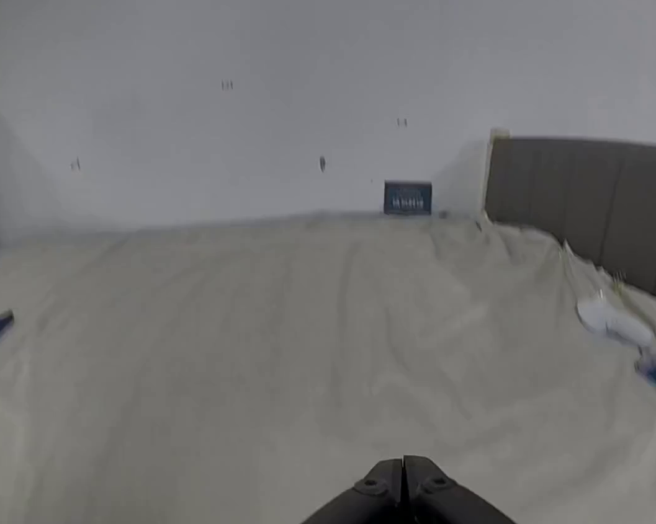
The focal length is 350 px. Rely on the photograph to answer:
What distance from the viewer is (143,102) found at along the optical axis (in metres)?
1.119

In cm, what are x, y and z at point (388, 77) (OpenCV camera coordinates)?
(18.0, -65.6, 114.0)

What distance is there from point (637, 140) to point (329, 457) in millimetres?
1916

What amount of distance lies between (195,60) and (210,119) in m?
0.231

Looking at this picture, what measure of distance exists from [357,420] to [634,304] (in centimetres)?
49.4

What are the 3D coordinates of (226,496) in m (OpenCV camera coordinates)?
(-0.087, 0.170, 0.223)

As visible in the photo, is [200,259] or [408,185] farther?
[408,185]

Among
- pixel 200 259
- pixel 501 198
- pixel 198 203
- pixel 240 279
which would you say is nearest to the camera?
pixel 240 279

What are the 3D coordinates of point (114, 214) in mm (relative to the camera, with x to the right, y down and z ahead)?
(-830, -202, 1227)

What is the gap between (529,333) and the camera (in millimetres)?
406

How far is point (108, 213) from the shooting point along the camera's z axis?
1.224m

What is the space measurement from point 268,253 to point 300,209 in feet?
1.783

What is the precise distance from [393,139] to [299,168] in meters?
0.345

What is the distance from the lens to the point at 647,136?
119.3 cm

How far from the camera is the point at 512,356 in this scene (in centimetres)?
36.7

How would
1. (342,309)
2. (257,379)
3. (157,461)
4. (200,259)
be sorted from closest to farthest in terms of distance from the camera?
(157,461) < (257,379) < (342,309) < (200,259)

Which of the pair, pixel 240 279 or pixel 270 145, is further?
pixel 270 145

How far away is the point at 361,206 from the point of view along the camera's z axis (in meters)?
1.274

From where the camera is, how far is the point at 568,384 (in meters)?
0.304

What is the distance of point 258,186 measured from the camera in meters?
1.237

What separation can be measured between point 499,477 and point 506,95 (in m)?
1.365

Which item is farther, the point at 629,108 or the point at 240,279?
the point at 629,108

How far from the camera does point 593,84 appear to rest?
44.41 inches
